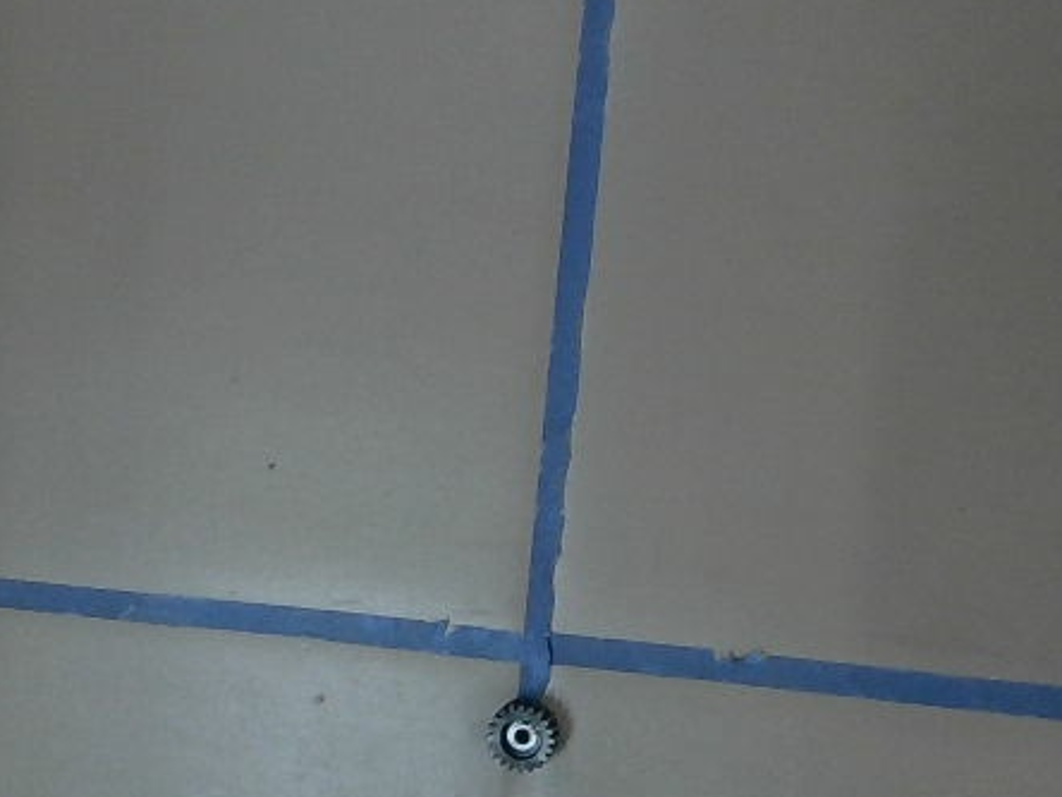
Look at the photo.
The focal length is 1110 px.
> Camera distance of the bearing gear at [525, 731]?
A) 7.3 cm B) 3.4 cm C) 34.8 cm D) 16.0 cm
C
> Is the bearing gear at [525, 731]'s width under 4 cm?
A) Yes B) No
A
